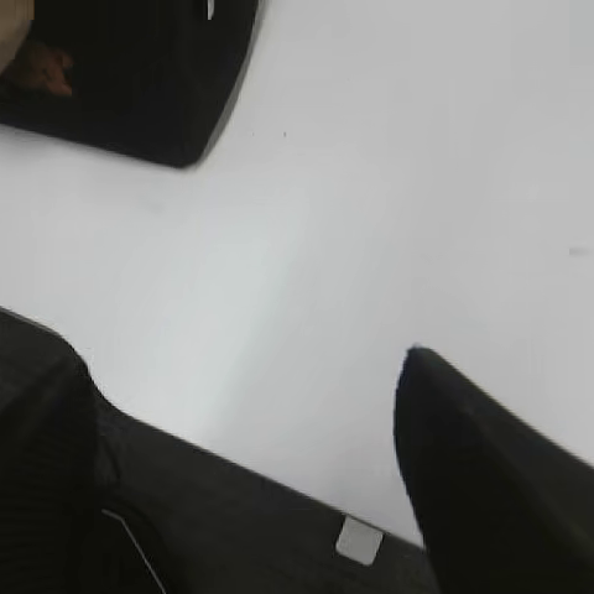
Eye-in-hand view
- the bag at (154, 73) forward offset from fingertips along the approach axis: 20.4 cm
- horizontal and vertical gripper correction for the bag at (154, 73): 4.1 cm to the left and 4.0 cm up
